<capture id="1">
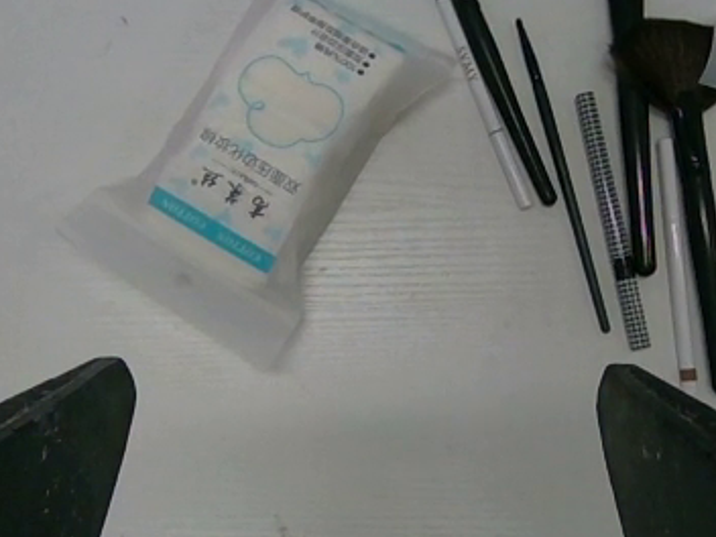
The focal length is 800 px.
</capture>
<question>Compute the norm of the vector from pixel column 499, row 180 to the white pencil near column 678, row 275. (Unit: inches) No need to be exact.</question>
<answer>Somewhere around 4 in.</answer>
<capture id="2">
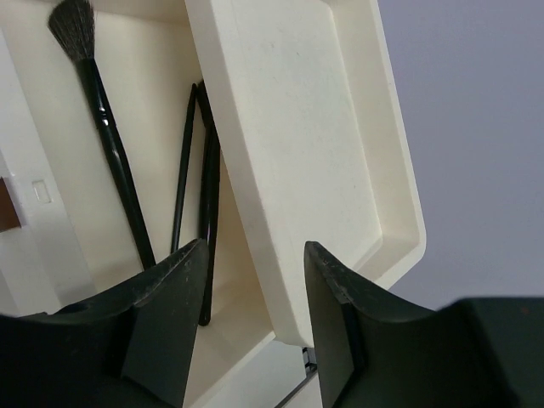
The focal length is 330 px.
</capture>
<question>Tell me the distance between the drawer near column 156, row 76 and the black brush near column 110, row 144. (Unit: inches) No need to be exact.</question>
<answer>approx 3 in</answer>
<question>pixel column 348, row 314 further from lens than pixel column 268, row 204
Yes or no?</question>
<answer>No.</answer>
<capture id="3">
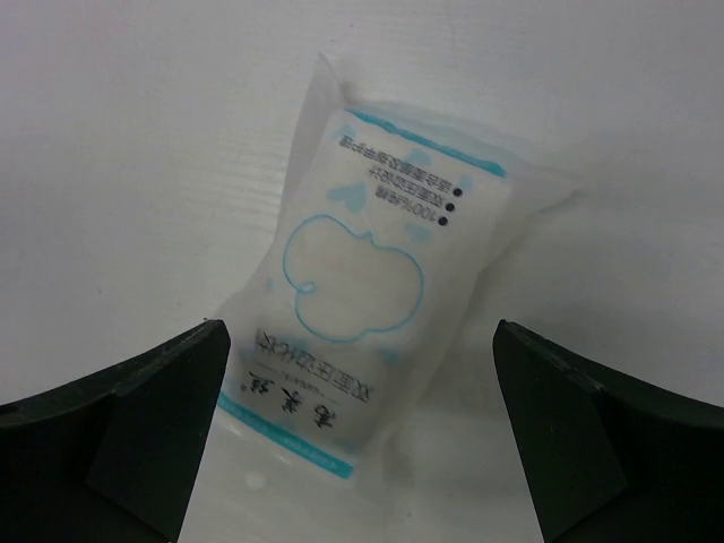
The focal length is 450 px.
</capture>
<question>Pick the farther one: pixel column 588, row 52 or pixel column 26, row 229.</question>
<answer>That would be pixel column 26, row 229.</answer>
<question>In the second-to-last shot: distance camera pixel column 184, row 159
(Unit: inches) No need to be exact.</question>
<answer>Depth: 10 in.</answer>
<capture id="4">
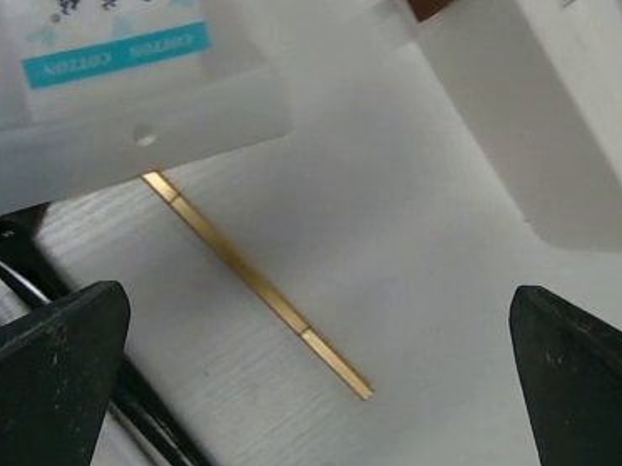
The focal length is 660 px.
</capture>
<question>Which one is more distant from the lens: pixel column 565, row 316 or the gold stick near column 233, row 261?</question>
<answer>The farther one is the gold stick near column 233, row 261.</answer>
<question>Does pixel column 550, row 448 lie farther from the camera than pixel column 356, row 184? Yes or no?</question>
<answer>No.</answer>
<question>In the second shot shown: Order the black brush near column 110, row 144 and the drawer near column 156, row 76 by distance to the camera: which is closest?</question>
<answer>The black brush is closer.</answer>
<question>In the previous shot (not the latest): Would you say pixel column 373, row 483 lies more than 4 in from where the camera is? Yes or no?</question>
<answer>Yes.</answer>
